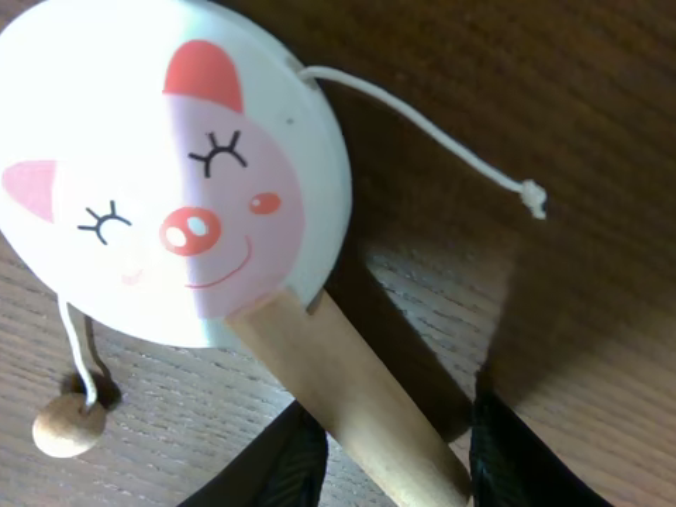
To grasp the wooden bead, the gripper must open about 0.5 in.
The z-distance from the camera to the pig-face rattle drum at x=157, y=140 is 2.0 in.
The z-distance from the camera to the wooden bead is 3.6 in.
